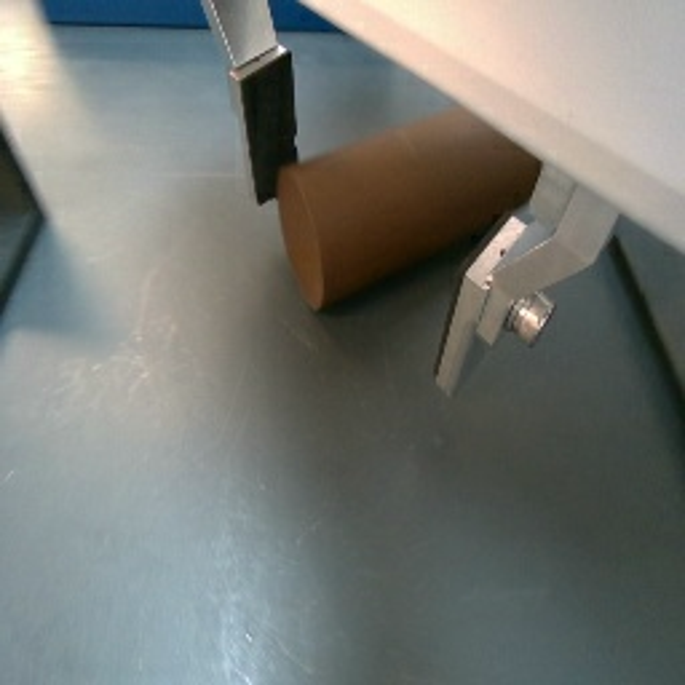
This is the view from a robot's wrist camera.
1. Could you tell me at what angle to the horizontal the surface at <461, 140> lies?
17 deg
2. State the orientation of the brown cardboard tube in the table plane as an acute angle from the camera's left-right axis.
20 deg
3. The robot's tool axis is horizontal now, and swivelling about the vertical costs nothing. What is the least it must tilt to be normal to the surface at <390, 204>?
46 deg
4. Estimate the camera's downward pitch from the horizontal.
53 deg
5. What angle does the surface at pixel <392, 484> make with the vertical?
90 deg
